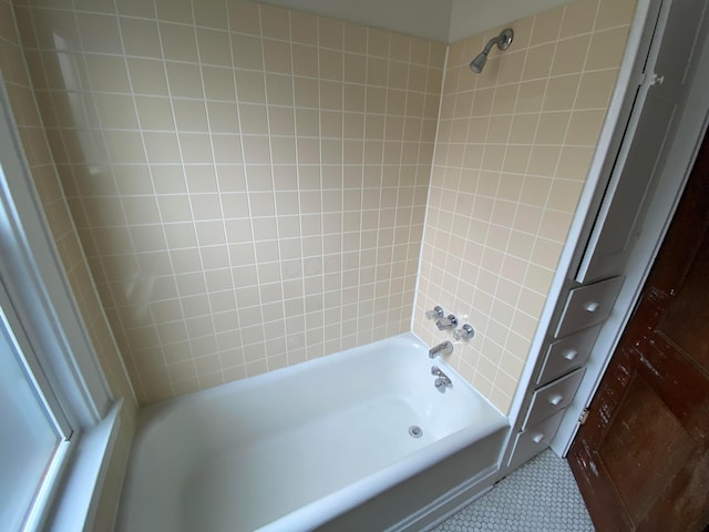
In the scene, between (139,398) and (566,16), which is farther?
(139,398)

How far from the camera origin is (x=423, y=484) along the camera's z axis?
3.72ft

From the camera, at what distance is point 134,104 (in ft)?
3.01

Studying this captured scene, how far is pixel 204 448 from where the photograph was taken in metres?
1.39

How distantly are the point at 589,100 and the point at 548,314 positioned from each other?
2.19 feet

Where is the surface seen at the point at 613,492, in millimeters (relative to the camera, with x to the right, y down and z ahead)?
(1007, 882, 1164)

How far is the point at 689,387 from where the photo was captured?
0.89 meters

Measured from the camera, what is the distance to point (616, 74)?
784 mm

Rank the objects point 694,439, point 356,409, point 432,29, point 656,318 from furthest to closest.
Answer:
point 356,409 > point 432,29 > point 656,318 > point 694,439

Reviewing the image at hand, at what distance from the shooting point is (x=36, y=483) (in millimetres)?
742

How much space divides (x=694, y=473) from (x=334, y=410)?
4.53ft

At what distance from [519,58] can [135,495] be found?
1922mm

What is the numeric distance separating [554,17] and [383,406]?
1833 millimetres

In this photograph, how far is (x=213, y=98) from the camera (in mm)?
994

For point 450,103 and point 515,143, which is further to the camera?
point 450,103

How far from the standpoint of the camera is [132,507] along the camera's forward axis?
94 cm

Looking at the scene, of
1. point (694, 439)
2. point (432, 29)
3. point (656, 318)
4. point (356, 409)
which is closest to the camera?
point (694, 439)

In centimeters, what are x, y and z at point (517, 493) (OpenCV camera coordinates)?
(76, 106, 139)

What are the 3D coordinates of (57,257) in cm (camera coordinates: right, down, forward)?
(-80, -2, 81)

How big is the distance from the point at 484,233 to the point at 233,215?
39.6 inches

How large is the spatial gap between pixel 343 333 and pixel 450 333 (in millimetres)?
553

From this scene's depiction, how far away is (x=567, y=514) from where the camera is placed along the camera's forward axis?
51.2 inches

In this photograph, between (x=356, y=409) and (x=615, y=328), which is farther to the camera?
(x=356, y=409)
